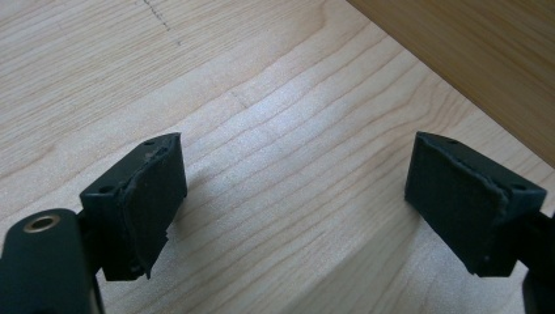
Prompt: Which one's further back, pixel (x=127, y=274) or pixel (x=410, y=39)?
Options: pixel (x=127, y=274) | pixel (x=410, y=39)
Response: pixel (x=410, y=39)

Prompt: what is distance of pixel (x=240, y=225) to the camera
Options: 289 mm | 95 mm | 55 mm | 166 mm
Response: 95 mm

Prompt: What distance separates pixel (x=492, y=33) from pixel (x=198, y=75)?
Options: 72 mm | 110 mm
Response: 110 mm

